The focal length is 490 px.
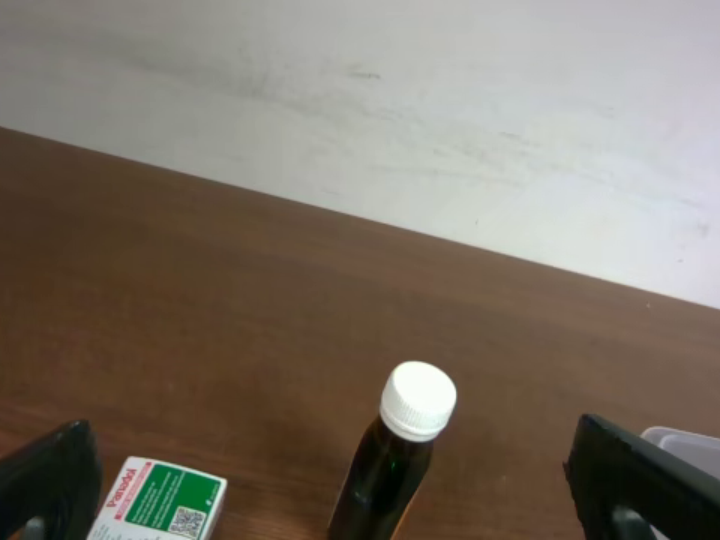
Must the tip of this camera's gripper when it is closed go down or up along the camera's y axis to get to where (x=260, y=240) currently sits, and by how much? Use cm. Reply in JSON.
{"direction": "up", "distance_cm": 6.5}

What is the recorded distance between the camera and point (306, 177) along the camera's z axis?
60.9cm

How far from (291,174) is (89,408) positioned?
38.8cm

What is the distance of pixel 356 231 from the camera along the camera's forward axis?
0.59m

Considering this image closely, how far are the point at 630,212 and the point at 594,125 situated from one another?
0.405 ft

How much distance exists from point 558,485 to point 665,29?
0.48 metres

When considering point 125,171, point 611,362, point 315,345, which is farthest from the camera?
point 125,171

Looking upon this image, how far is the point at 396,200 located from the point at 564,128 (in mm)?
210

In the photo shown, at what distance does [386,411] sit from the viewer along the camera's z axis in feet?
0.69

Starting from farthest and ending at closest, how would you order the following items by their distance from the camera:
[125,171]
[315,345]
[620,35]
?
[125,171] → [620,35] → [315,345]

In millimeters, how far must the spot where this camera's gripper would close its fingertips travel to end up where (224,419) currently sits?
234

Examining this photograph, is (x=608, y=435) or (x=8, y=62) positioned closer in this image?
(x=608, y=435)

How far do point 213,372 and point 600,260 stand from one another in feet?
1.72

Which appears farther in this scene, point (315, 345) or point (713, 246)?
point (713, 246)

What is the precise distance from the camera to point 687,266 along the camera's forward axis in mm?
643

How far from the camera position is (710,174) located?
23.08 inches

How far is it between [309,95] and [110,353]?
368 millimetres

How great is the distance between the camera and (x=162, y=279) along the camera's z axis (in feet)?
1.36

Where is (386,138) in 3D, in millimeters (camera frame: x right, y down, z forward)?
(31, -156, 582)

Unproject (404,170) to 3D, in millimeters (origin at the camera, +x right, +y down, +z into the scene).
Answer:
(53, -122, 599)

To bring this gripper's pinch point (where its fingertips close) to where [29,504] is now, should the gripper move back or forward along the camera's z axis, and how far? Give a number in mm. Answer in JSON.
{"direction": "back", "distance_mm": 23}

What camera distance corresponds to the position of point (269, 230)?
53.9 centimetres

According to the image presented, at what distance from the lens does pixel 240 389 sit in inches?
13.07

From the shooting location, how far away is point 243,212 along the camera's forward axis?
1.832 ft

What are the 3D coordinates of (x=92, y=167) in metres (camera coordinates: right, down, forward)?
(-0.317, -0.122, 0.561)

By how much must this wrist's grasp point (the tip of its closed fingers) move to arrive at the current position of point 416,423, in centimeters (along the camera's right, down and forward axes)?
(2.8, 3.0, 10.8)

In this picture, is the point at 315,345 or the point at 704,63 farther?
the point at 704,63
